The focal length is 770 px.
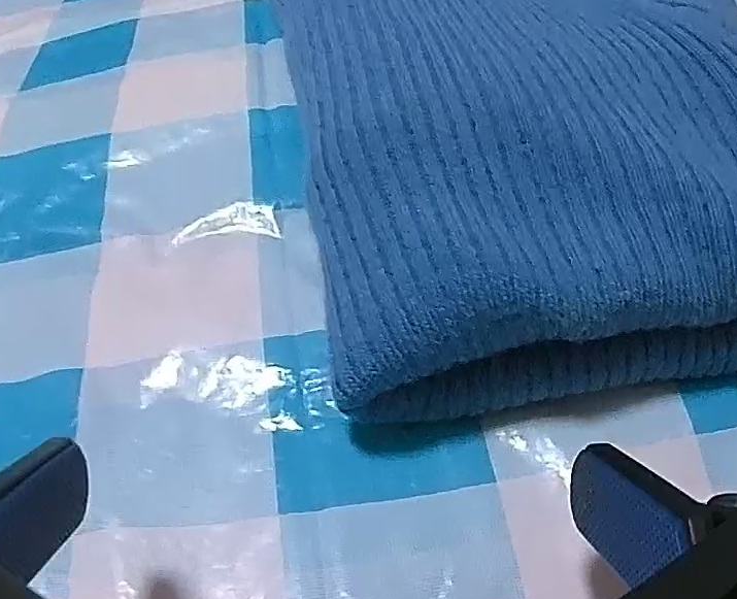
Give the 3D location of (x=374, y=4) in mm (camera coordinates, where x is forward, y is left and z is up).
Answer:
(251, -3, 101)

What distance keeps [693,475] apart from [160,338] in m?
0.158

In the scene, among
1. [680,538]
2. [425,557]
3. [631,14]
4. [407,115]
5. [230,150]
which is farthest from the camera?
[230,150]

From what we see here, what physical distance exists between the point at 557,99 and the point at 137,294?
14.3 cm

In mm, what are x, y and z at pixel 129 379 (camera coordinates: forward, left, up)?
(218, 70, -24)

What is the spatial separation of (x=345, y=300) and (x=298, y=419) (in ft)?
0.124

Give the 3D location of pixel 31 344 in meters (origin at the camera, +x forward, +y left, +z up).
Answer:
(0.228, 0.107, -0.015)

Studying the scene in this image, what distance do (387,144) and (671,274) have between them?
0.081 m

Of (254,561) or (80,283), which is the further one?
(80,283)

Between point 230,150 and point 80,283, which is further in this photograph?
point 230,150

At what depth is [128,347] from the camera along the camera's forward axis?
226mm

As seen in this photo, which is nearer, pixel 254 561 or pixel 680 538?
pixel 680 538

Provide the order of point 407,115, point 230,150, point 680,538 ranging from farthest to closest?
point 230,150
point 407,115
point 680,538

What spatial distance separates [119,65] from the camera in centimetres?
33.4

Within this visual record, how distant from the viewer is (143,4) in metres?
0.385

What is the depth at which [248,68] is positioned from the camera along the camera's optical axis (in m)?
0.323

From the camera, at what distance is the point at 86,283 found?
0.807 feet

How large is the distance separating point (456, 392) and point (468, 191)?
51mm

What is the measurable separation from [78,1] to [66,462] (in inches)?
14.10

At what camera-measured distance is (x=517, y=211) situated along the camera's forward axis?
191 mm

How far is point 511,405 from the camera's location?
198 millimetres

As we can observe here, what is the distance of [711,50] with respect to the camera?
0.223 metres

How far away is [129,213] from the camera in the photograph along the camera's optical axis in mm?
266
